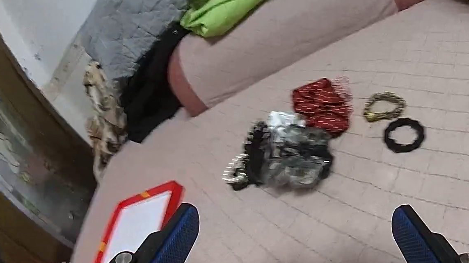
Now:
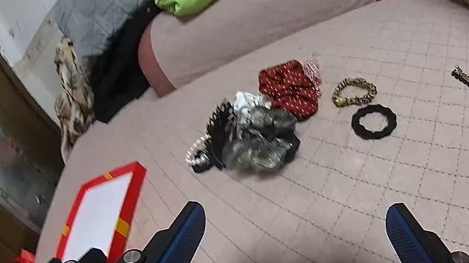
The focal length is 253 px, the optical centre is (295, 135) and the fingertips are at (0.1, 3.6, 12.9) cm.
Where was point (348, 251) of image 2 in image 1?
[384, 260]
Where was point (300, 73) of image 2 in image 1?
[331, 91]
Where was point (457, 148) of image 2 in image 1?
out of view
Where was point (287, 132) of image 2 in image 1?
[322, 149]
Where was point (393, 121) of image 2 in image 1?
[422, 134]
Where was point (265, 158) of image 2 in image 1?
[302, 175]
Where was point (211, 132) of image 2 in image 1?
[248, 150]
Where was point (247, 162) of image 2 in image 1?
[285, 180]
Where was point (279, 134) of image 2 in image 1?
[315, 152]
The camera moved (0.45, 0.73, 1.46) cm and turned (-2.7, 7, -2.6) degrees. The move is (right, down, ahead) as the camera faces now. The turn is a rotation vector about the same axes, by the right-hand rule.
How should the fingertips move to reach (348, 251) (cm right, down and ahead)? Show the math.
In image 1: (384, 260)
Lens distortion: too large to triangulate
Estimated depth ≈ 21.4 cm
Right of the camera ≈ 5.0 cm
Down from the camera ≈ 10.8 cm
From the fingertips = (right, down, depth) − fingertips = (5.0, 10.8, 21.4) − (0.1, 3.6, 12.9) = (4.9, 7.2, 8.5) cm
Between the fingers? no
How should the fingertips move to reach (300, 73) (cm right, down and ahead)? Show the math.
In image 1: (331, 91)
Lens distortion: small
Corrected for the turn = (331, 91) rotated by (2.7, -7, 2.6) degrees = (302, 80)
Shift in y = 80 − 73 = 7 px, too small to triangulate
Estimated depth ≈ 36.2 cm
Right of the camera ≈ 0.7 cm
Down from the camera ≈ -9.1 cm
From the fingertips = (right, down, depth) − fingertips = (0.7, -9.1, 36.2) − (0.1, 3.6, 12.9) = (0.6, -12.7, 23.3) cm
Between the fingers? no
